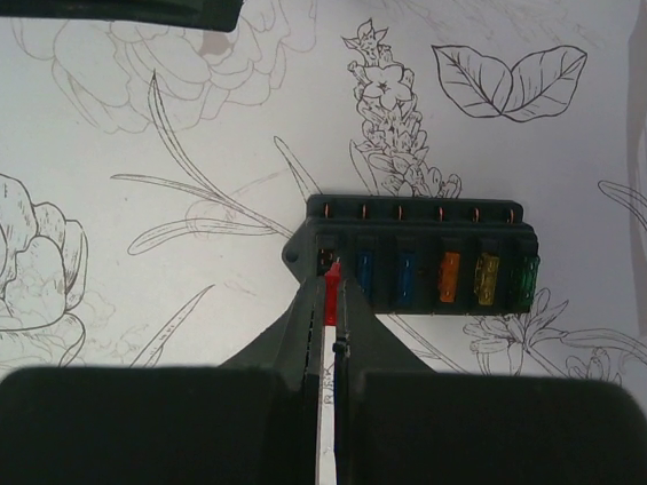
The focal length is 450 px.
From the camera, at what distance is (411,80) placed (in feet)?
0.61

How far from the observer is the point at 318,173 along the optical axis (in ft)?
0.64

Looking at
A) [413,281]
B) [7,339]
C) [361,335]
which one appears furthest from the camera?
[7,339]

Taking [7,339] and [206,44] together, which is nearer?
[206,44]

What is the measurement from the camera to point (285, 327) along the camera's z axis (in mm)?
98

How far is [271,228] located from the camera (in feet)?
0.66

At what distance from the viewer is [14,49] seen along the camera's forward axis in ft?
0.60

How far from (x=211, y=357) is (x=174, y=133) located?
104 millimetres

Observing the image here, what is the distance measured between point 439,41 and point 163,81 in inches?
4.55

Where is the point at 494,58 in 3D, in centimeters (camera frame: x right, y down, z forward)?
(7.2, -7.7, 18.5)

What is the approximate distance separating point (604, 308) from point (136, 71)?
0.777ft

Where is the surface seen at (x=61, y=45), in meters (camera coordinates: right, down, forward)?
(-0.106, -0.080, 0.182)

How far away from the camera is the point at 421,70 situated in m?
0.19

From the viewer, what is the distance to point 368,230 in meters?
0.17

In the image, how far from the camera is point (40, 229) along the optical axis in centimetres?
20.0

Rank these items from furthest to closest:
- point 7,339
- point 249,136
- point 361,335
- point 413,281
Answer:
1. point 7,339
2. point 249,136
3. point 413,281
4. point 361,335

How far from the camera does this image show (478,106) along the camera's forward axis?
0.622 feet

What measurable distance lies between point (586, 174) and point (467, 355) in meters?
0.10

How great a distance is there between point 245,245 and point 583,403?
0.18m

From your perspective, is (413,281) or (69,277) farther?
(69,277)

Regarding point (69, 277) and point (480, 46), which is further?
point (69, 277)

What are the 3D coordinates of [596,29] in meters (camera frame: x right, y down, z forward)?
(0.115, -0.090, 0.182)

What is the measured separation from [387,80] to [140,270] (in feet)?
0.45
